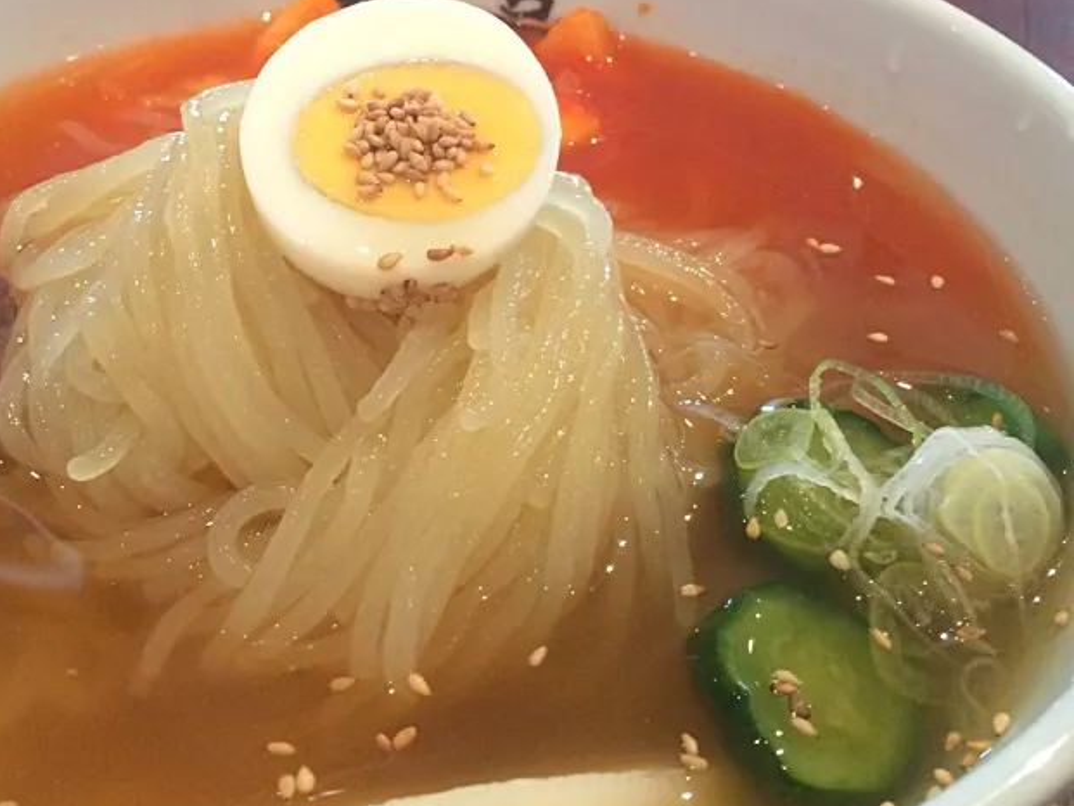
A straight line from the sliced cucumber at (x=829, y=689) to the spot at pixel (x=741, y=71) would be 5.1 in long.
The actual distance between the egg white at (x=376, y=236) and the boiled egg half at (x=400, y=146) is close to 0.5 in.
The camera sees the boiled egg half at a depth of 11.4 in.
The sliced cucumber at (x=829, y=689) appears at a camera distance of 10.5 in.
Between the spot at pixel (x=741, y=71) and the egg white, the more distant from the lens is the spot at pixel (x=741, y=71).
The spot at pixel (x=448, y=751) is at a depth of 10.6 in.
